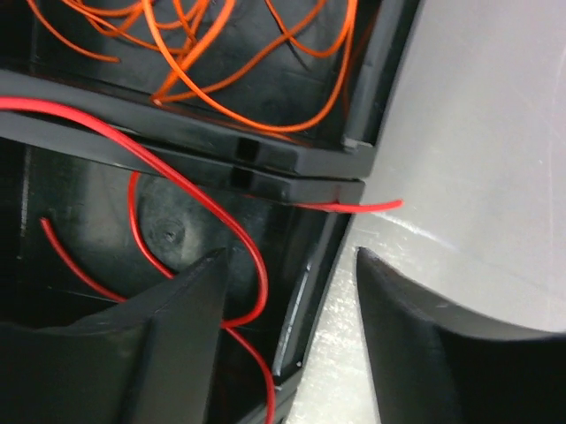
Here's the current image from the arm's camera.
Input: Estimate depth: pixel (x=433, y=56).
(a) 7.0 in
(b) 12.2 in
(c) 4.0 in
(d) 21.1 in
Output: (a) 7.0 in
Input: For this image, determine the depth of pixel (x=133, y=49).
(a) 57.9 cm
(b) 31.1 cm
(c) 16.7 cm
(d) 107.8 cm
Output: (c) 16.7 cm
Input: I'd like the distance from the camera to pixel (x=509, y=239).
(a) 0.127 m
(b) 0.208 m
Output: (b) 0.208 m
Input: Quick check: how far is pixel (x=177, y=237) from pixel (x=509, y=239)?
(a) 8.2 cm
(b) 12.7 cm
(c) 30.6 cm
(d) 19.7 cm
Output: (d) 19.7 cm
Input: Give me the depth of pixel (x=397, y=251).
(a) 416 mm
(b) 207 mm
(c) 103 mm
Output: (b) 207 mm
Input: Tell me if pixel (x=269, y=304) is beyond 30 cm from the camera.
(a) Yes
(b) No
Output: (b) No
